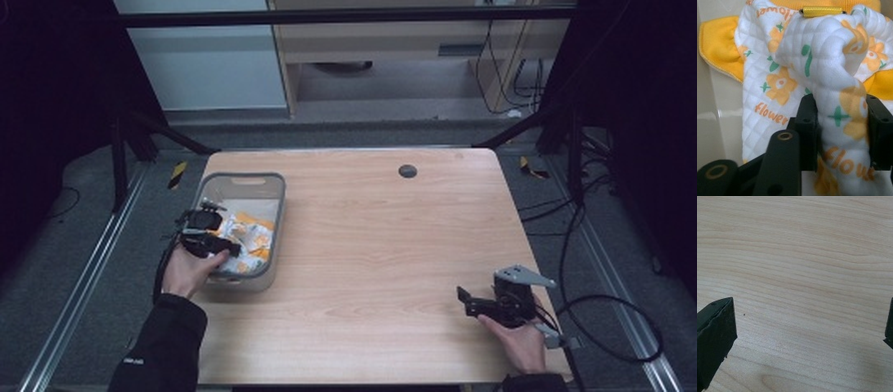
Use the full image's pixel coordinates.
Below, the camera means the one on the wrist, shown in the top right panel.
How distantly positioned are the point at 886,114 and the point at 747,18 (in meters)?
0.136

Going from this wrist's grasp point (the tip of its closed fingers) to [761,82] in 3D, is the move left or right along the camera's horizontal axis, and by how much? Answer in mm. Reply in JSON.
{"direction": "left", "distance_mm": 50}

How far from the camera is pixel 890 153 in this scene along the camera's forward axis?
0.072 m

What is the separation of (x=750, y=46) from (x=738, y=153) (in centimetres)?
9.4

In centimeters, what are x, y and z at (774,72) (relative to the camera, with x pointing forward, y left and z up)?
(13.3, 1.4, 1.9)

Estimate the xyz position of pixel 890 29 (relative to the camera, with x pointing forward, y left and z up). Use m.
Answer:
(0.135, -0.078, 0.057)

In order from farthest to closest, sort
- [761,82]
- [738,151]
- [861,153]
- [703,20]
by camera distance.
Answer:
[703,20] > [738,151] > [761,82] > [861,153]

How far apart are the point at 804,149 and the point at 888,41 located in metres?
0.121

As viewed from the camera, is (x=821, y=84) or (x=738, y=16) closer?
(x=821, y=84)

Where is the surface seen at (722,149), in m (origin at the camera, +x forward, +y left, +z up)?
(0.166, 0.063, -0.046)

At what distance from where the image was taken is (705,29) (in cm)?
17.0

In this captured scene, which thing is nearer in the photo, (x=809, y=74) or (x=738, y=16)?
(x=809, y=74)

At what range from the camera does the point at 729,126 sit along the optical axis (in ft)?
0.560

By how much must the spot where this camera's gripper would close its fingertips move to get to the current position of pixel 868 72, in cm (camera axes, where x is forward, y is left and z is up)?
(2.6, -3.4, 2.8)

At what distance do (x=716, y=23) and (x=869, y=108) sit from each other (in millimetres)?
156

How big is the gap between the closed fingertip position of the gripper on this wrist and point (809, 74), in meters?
0.035

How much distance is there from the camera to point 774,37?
12.1 cm

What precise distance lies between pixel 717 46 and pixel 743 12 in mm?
38

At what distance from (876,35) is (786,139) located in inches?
4.42

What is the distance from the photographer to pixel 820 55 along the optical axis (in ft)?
0.259

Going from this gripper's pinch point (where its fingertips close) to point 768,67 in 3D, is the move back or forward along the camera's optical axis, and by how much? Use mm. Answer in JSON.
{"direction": "forward", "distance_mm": 26}

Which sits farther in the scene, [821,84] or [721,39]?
[721,39]

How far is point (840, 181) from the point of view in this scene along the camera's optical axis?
76mm

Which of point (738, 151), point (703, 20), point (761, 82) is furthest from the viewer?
point (703, 20)

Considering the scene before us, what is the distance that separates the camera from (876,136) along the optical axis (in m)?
0.073

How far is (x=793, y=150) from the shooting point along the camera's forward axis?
2.53 inches

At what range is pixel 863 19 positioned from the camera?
94 millimetres
